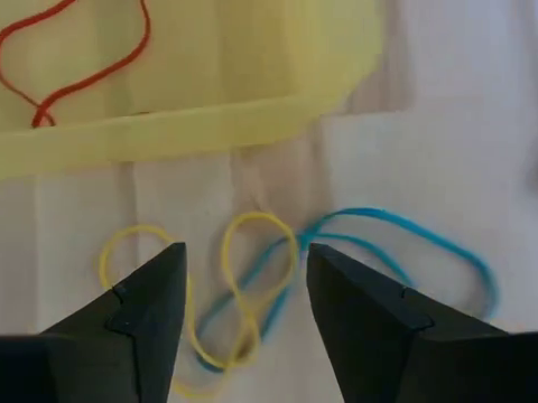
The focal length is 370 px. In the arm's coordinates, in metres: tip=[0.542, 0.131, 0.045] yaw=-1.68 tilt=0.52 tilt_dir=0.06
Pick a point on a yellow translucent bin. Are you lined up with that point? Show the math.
Yellow translucent bin: pixel (251, 63)
Spot straight below the gripper: (254, 262)
Offset right in the picture ≈ -0.001 m
Offset up in the picture ≈ 0.091 m
Picture right, in the arm's axes = (cos(yaw), sin(yaw)) = (cos(-1.68), sin(-1.68)) = (-0.109, -0.994)
Picture up, in the arm's axes = (-sin(yaw), cos(yaw)) = (0.994, -0.109)
Move = offset right × picture right + offset up × picture up = -0.001 × (-0.109, -0.994) + 0.091 × (0.994, -0.109) = (0.091, -0.009) m
Target = tip + move = (0.542, 0.131) + (0.091, -0.009) = (0.633, 0.122) m
Distance to move = √(0.091² + (-0.009)²) = 0.091 m
Lined up (within 0.02 m)? 0.091 ≥ 0.02, so no
